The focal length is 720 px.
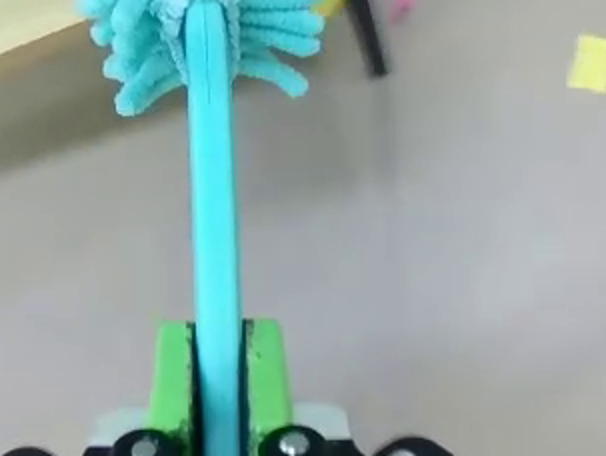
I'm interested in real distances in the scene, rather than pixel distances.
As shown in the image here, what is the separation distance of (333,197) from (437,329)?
99 millimetres

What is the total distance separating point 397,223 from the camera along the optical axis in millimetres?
420

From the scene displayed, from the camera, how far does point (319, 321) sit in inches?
16.59

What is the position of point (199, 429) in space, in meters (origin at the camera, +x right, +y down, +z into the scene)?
(-0.020, 0.040, 0.138)

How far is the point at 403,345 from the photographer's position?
1.348 ft

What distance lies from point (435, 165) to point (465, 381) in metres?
0.13

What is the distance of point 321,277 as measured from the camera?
0.42 meters

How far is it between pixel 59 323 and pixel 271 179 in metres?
0.17

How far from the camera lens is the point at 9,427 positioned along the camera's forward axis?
0.45m

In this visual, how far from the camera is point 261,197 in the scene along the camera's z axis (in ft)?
1.43

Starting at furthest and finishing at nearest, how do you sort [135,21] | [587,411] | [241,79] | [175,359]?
[241,79], [587,411], [135,21], [175,359]

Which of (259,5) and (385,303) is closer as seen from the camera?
(259,5)

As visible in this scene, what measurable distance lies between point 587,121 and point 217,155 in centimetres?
32.1

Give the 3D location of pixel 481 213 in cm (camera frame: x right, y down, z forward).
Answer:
(10.4, -0.7, 41.3)

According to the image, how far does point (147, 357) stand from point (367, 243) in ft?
0.50

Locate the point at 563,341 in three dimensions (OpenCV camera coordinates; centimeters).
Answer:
(15.0, 6.6, 39.5)

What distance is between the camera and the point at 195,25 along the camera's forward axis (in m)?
0.15

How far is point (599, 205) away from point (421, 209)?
10.7 centimetres

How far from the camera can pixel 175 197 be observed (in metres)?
0.45

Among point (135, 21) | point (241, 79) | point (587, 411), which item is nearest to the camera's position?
point (135, 21)

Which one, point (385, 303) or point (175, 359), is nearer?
point (175, 359)

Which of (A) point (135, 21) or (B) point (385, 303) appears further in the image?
(B) point (385, 303)

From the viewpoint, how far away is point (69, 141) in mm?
468
